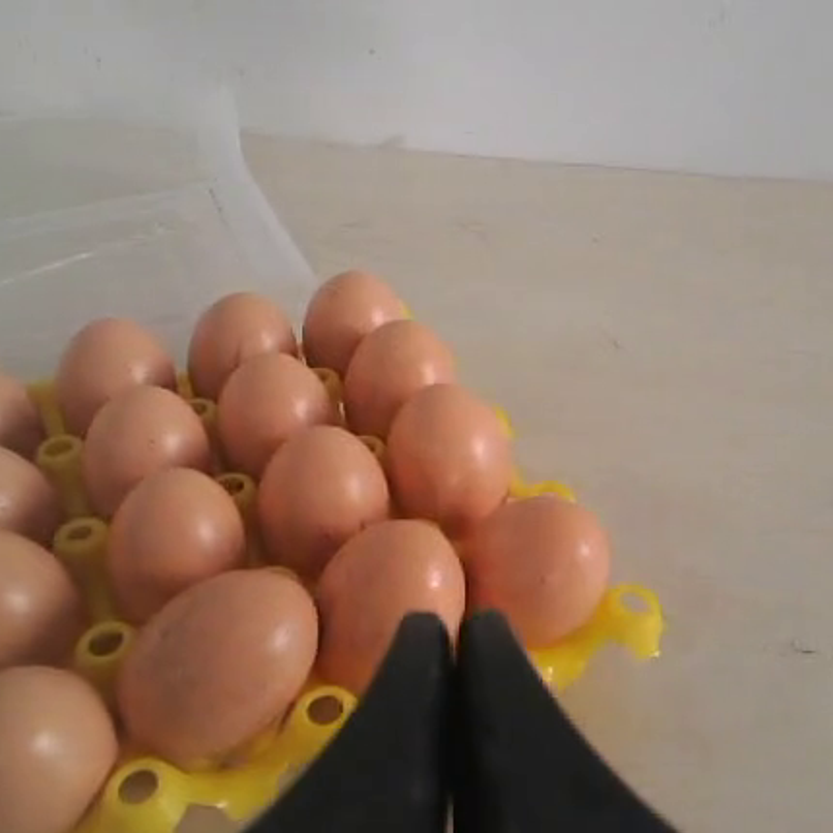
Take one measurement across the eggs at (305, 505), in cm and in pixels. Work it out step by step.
True size: about 4.1 cm
Endpoints: (262, 543), (369, 451)
Size in pixels = sqrt((369 - 262)^2 + (543 - 451)^2) = 141 px
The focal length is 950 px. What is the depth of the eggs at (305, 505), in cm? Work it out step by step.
Distance from the camera = focal length * true size / size in pixels = 950 * 4.1 / 141 = 27.6 cm
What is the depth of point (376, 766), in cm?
8.2
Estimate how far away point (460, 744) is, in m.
0.101
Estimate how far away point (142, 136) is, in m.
0.684
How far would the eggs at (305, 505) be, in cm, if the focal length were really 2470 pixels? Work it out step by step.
Distance from the camera = focal length * true size / size in pixels = 2470 * 4.1 / 141 = 71.8 cm
